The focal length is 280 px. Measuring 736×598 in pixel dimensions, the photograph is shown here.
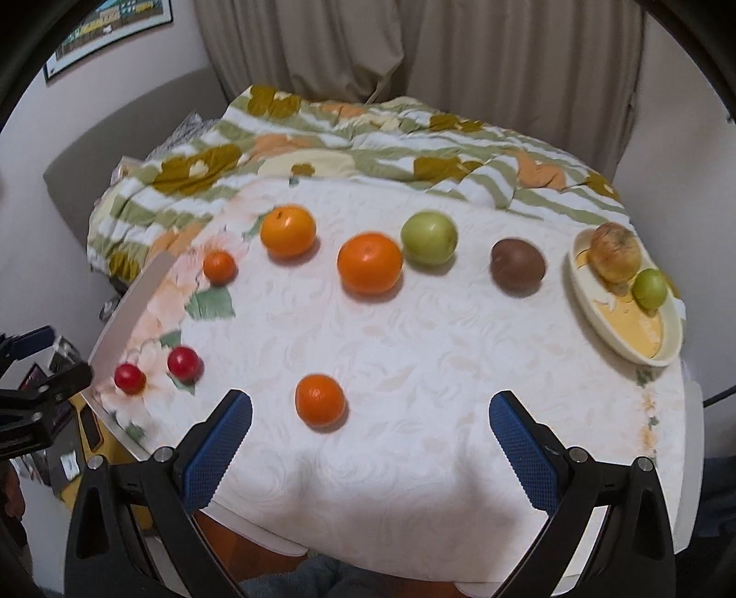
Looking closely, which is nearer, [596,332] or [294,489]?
[294,489]

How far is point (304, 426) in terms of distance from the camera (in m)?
0.20

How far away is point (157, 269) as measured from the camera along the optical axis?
0.853ft

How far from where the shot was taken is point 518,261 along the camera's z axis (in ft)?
0.77

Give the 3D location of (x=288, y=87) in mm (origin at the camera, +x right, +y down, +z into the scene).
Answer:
(-418, -1173, 1065)

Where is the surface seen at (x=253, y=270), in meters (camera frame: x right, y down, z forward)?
(-0.124, -0.047, 0.283)

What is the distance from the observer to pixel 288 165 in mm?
691

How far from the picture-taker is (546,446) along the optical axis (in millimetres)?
67

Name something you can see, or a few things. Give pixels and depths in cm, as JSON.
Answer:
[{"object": "small orange", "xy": [319, 404], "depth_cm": 17.6}, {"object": "white floral tablecloth", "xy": [414, 368], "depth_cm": 21.9}, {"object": "green apple", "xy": [428, 237], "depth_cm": 24.3}, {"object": "brown kiwi", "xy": [517, 264], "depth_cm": 23.3}, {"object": "cream plate", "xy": [612, 331], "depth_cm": 18.8}]

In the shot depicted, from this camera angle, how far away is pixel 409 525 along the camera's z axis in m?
0.15

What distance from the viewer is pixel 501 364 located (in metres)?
0.22

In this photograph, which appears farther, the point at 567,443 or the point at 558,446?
the point at 567,443

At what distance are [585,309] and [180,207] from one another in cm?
98.0

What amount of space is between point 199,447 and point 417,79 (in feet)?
4.88

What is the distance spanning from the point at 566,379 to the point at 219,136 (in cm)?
122.4

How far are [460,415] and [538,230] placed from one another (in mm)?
266

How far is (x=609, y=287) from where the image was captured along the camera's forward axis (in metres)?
0.25

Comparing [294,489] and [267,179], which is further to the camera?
[267,179]
